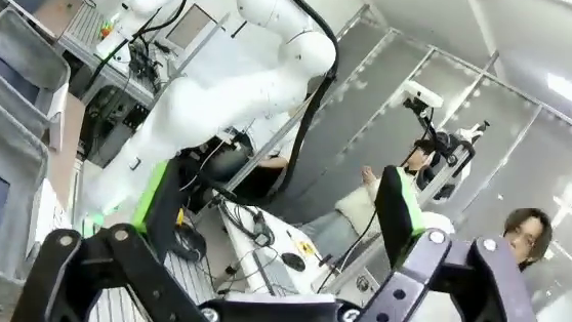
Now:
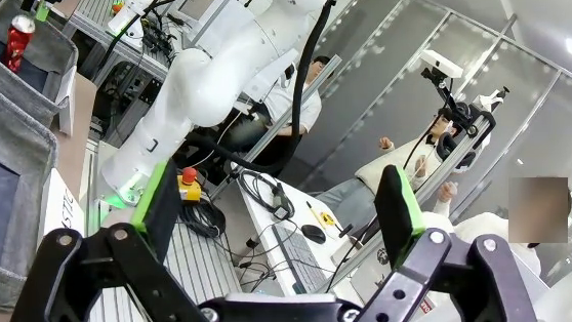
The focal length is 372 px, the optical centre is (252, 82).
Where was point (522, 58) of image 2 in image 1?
[503, 94]
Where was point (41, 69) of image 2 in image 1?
[33, 84]
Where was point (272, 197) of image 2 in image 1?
[253, 224]
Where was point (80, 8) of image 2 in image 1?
[70, 29]
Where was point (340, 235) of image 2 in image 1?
[319, 264]
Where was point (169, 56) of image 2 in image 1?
[155, 83]
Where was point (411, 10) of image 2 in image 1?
[394, 47]
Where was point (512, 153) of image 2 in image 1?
[491, 187]
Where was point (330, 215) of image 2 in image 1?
[310, 245]
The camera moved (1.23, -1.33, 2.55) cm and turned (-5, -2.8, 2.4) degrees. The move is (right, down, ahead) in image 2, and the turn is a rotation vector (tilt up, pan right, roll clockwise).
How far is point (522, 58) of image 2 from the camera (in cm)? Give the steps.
Same point in image 1: (503, 94)
Lens distortion: too large to triangulate
Depth by eye ≈ 206.2 cm
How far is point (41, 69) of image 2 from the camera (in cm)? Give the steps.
Same point in image 1: (33, 84)
Lens distortion: too large to triangulate
Depth by eye ≈ 79.1 cm
